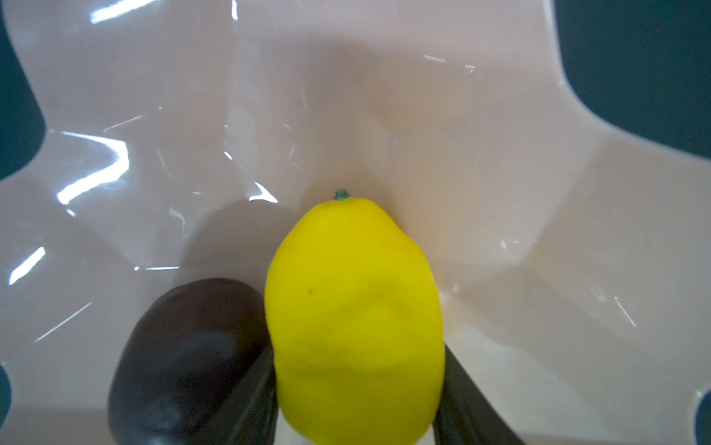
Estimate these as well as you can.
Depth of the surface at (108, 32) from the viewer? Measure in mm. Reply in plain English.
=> Along the camera's viewing axis, the surface at (108, 32) is 69 mm out.
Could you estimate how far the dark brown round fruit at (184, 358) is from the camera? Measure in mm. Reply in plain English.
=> From where the picture was taken, the dark brown round fruit at (184, 358) is about 83 mm away.
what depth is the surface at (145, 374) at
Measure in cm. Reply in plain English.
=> The surface at (145, 374) has a depth from the camera of 8.1 cm.
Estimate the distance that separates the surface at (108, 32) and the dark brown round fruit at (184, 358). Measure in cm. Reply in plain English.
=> The distance from the surface at (108, 32) to the dark brown round fruit at (184, 358) is 9.4 cm.
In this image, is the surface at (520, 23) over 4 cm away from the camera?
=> Yes
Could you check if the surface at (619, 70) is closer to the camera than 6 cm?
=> No
